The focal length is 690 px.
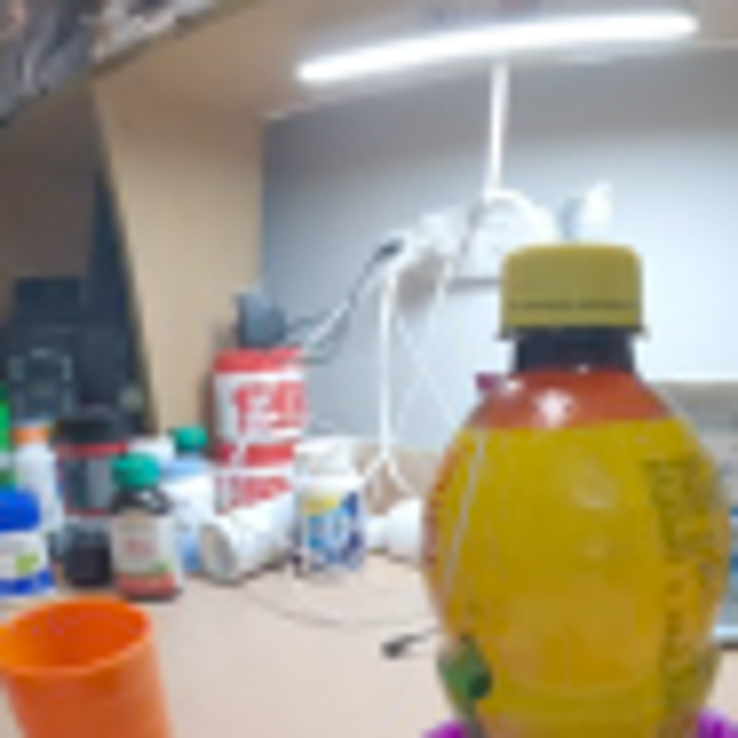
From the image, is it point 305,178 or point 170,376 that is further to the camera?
point 305,178

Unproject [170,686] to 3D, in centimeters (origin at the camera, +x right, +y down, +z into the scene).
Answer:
(-13.4, 18.5, 38.4)

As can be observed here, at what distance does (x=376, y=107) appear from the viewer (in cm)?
83.8

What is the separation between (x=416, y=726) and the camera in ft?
1.068

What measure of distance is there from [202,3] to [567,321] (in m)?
0.519

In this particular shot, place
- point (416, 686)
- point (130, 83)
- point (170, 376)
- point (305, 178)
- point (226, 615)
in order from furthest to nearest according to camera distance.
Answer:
point (305, 178) > point (170, 376) > point (130, 83) > point (226, 615) > point (416, 686)

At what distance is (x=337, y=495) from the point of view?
559 mm

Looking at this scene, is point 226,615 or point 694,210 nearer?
point 226,615

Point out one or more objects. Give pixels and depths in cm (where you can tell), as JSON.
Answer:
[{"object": "clear plastic bottle", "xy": [575, 630]}, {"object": "light strip", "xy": [495, 51]}, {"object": "orange cup", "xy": [91, 718], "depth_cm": 21.7}]

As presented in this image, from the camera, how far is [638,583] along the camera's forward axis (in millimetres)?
86

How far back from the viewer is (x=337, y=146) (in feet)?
2.877

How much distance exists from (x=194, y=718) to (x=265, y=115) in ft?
2.116

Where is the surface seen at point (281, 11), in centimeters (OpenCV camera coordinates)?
(-8.5, -27.1, 48.1)

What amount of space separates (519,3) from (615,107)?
0.979 ft

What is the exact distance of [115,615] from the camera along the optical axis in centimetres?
27.5

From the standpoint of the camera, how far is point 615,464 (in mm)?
90

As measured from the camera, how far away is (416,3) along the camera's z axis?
0.473 m

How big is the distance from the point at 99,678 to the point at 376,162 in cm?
72.8
